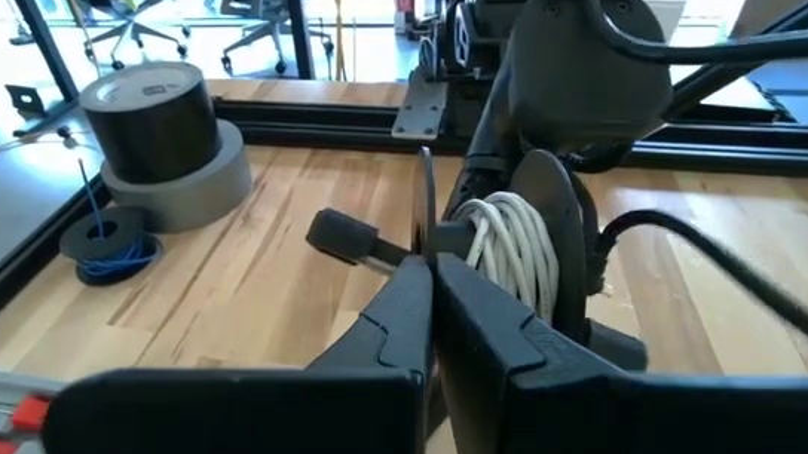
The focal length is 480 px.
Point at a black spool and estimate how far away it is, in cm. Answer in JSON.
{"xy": [147, 104], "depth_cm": 39.6}
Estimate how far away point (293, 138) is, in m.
0.564
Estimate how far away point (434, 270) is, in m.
0.094
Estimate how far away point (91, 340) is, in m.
0.359
